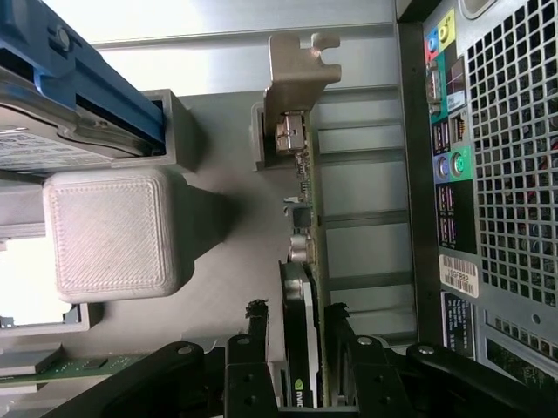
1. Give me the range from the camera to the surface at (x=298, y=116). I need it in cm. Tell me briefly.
The depth of the surface at (x=298, y=116) is 13.0 centimetres.
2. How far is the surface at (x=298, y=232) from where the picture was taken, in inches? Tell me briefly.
The distance between the lens and the surface at (x=298, y=232) is 5.9 inches.
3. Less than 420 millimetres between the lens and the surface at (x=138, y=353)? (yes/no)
Yes
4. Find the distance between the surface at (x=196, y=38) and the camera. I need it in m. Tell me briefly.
The surface at (x=196, y=38) appears at a camera distance of 0.213 metres.
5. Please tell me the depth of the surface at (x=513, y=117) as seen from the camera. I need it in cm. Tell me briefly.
In this image, the depth of the surface at (x=513, y=117) is roughly 13.5 centimetres.
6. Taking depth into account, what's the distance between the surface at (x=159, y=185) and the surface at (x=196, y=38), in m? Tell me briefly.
Measured point to point, the surface at (x=159, y=185) and the surface at (x=196, y=38) are 0.177 metres apart.
